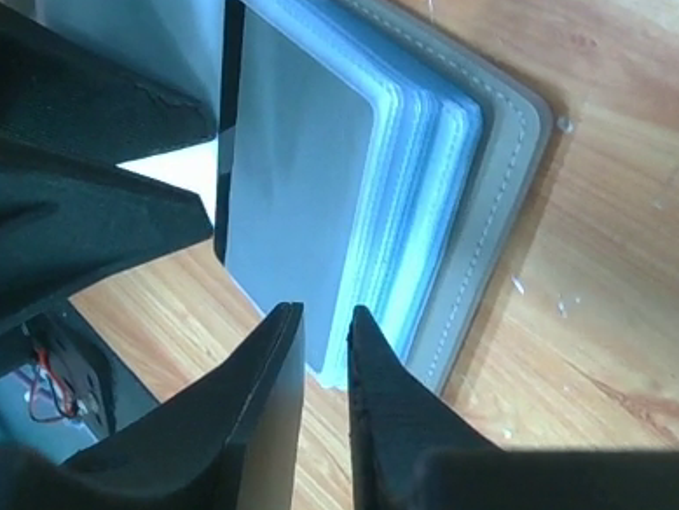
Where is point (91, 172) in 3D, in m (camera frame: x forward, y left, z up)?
(0.168, 0.055, 0.019)

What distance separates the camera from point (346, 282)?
166 millimetres

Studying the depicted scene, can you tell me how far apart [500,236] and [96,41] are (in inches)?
5.04

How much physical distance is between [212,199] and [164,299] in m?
0.122

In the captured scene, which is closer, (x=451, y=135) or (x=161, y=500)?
(x=161, y=500)

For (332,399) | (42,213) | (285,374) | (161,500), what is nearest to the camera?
(161,500)

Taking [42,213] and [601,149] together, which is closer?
[601,149]

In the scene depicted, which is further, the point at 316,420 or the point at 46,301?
the point at 316,420

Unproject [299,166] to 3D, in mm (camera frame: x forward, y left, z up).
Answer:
(165, 9, 19)

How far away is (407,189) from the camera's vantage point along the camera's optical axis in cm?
15.0

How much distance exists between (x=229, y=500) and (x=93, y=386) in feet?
1.278

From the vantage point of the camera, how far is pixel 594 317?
15.0 centimetres

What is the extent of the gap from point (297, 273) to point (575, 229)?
67mm

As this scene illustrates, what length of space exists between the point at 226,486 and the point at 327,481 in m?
0.217

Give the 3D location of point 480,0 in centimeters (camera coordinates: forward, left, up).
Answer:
(13.6, -2.6, 4.7)

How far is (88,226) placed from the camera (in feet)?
0.570

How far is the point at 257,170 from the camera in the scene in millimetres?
181

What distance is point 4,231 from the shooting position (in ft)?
0.550

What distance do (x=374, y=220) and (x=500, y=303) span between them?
0.037 meters

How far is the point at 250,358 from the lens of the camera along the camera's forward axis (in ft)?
0.363

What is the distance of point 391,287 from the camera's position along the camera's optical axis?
0.171 metres

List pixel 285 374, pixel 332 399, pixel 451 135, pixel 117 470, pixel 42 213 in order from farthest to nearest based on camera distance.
1. pixel 332 399
2. pixel 42 213
3. pixel 451 135
4. pixel 285 374
5. pixel 117 470

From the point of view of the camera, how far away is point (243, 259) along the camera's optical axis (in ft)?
0.656
